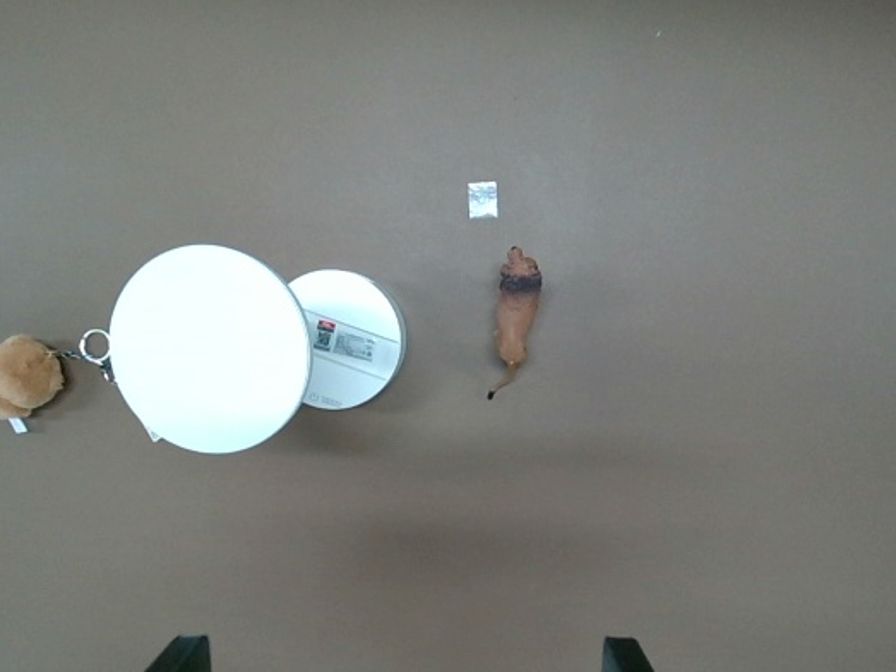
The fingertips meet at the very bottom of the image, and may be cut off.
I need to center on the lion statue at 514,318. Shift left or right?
right

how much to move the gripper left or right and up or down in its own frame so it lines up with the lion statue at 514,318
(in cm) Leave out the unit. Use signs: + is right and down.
(6.1, -9.6)

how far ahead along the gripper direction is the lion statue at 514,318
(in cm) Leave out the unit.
37.8

